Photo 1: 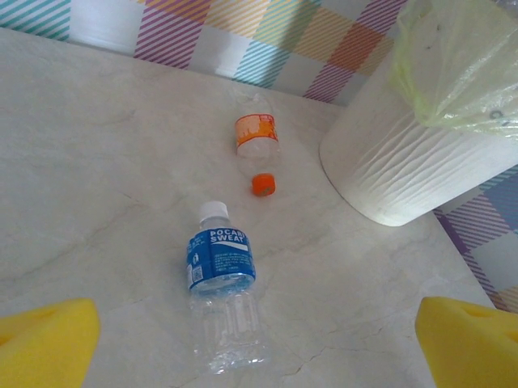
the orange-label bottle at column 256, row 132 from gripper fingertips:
36.0 centimetres
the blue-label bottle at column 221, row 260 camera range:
28.0 centimetres
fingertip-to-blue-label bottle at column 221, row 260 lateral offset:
2.9 centimetres to the left
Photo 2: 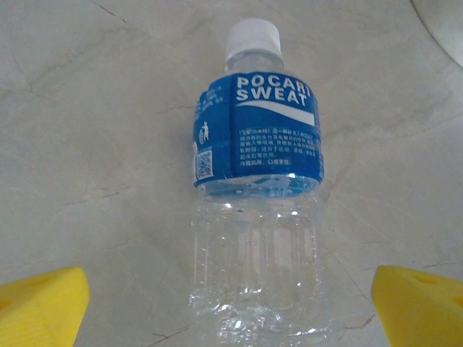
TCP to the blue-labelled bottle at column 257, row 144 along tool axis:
4.0 centimetres
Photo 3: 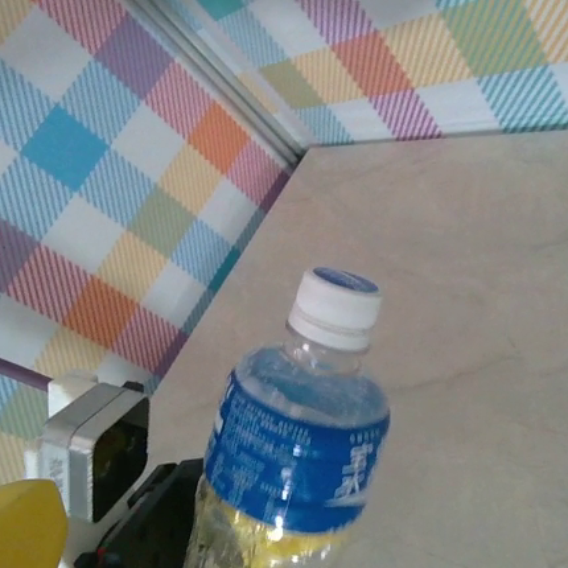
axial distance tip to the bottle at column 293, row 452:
6.7 centimetres
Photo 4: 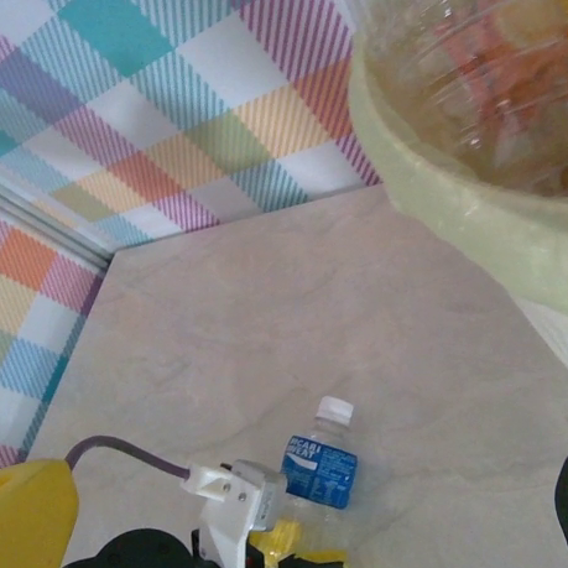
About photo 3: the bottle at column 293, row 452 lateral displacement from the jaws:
0.8 centimetres to the left
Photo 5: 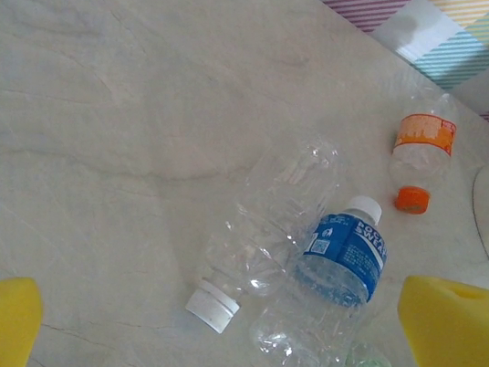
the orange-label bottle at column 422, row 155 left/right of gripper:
right
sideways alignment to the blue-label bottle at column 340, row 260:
9.0 centimetres to the right
